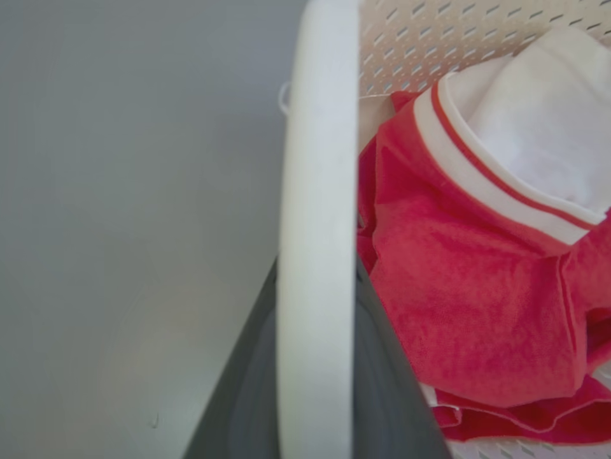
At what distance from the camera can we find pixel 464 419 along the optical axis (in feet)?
0.464

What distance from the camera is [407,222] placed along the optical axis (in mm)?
112

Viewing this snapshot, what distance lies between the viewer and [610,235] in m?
0.114

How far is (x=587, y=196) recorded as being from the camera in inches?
3.79

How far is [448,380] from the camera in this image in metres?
0.120

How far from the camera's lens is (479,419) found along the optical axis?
139 millimetres

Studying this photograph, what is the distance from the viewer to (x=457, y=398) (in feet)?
0.412

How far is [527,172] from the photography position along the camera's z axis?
0.329ft

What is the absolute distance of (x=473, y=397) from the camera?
121 mm
